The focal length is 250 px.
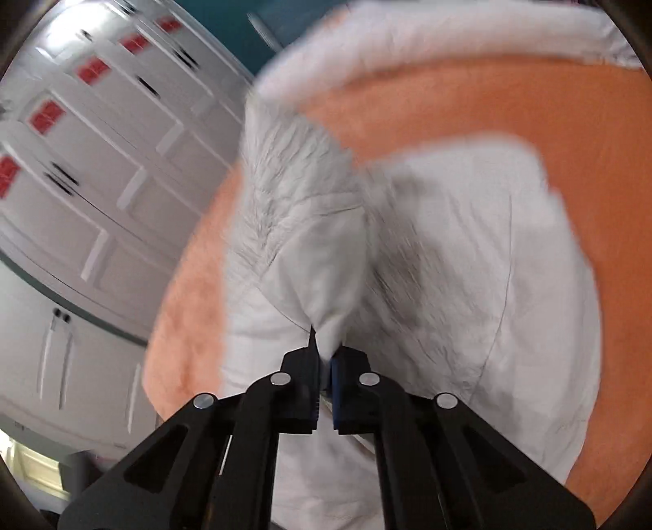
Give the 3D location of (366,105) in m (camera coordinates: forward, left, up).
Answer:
(0.521, -0.099, 0.392)

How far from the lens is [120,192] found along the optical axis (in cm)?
90.9

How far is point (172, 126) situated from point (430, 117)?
1462 mm

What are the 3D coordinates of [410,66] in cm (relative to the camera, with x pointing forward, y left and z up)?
(54.1, -24.9, 59.2)

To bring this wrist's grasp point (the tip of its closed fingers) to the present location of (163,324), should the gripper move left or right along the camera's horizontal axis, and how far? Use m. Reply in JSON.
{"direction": "left", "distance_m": 0.428}

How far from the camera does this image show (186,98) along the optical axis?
1.167m

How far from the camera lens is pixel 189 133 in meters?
1.227

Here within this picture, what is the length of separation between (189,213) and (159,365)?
1.050 metres

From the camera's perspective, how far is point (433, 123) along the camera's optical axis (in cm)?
35.7

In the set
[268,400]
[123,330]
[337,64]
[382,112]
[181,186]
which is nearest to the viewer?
[268,400]

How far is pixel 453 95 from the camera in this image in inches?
14.50

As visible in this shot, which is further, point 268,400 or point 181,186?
point 181,186

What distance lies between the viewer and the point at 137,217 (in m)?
1.006

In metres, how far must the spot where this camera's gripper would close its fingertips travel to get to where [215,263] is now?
0.454

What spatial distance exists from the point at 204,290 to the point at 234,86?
1.798 meters

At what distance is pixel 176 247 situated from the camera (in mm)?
1210

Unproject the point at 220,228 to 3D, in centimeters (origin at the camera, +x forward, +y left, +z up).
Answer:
(59.0, 26.8, 9.1)

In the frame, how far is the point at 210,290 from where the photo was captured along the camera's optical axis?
0.469 m

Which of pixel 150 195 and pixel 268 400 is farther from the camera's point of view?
pixel 150 195

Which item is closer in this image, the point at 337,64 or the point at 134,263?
the point at 337,64

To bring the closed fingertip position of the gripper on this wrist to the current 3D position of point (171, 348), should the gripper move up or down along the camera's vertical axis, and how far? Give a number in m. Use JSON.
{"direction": "down", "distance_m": 0.151}

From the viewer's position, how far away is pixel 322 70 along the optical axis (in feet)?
2.167

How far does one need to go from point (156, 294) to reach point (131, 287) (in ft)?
0.496

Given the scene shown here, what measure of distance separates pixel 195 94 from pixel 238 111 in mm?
388

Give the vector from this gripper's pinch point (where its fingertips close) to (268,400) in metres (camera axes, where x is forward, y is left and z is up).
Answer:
(-0.061, 0.019, -0.005)

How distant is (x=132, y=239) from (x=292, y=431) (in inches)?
53.15

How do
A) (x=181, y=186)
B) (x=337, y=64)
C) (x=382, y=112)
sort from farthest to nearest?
(x=181, y=186) > (x=337, y=64) > (x=382, y=112)
